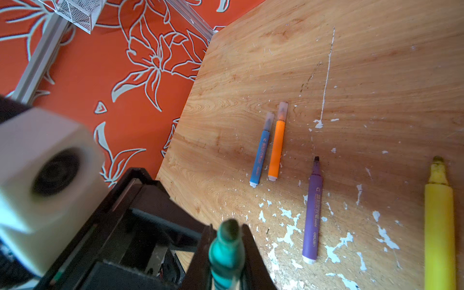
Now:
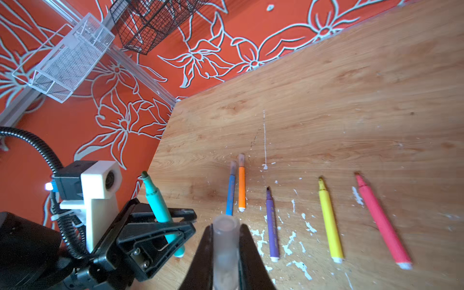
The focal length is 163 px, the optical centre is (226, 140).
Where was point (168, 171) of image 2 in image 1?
[198, 117]
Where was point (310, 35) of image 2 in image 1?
out of view
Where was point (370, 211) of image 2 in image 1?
out of view
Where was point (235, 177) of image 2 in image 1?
[270, 134]
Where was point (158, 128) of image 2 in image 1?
[193, 68]
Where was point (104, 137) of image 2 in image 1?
[137, 75]
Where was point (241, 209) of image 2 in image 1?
[271, 177]
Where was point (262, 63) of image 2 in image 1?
out of view
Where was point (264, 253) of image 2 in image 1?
[294, 244]
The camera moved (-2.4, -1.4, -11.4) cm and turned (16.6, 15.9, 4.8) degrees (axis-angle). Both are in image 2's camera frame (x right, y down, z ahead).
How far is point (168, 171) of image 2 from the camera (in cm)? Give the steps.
Same point in image 1: (198, 117)
Lens distortion: small
With the camera's turn undone = (198, 117) rotated by (-16.6, -15.9, -4.8) degrees = (147, 170)
Shift in x = 147 - 168 = -21 px
Pixels from centre = 147 - 226 = -79 px
Depth = (focal length · move right - pixels from centre · move ahead) / shift = (163 · (-2.4) - (-79) · (-11.4)) / (-21) = (-391.2 - 900.6) / (-21) = -1291.8 / (-21) = 61.5 cm
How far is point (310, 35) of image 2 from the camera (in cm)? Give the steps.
Same point in image 1: out of view, so can't triangulate
Depth ≈ 49.8 cm
